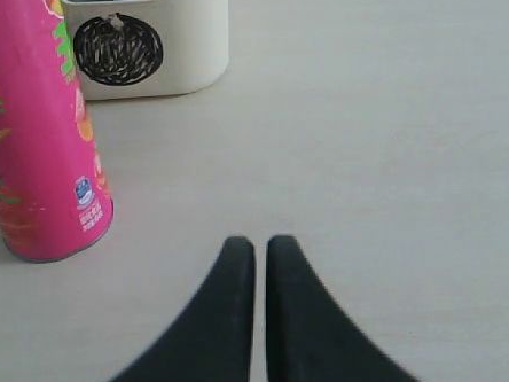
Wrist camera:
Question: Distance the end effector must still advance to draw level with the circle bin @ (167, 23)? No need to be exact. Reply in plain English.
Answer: Close to 32 cm.

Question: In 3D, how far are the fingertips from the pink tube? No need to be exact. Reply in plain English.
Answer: 19 cm from the fingertips.

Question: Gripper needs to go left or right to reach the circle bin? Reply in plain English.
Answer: From what I can see, left.

